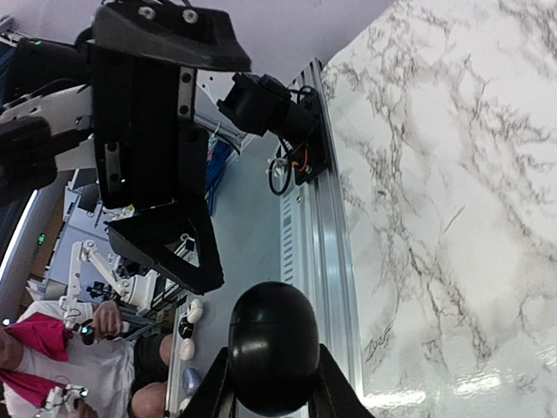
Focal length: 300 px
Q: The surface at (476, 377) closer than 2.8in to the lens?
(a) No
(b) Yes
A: a
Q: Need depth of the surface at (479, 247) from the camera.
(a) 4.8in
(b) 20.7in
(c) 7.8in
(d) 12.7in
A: c
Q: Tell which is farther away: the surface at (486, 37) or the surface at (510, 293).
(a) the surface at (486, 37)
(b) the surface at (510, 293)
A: a
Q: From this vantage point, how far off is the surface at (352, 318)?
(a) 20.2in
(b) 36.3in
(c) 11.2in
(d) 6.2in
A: c
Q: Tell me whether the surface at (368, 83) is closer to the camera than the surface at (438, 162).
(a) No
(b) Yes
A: a
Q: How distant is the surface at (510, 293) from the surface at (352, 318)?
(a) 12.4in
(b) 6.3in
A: b
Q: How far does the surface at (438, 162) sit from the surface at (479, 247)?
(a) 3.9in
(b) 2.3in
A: a
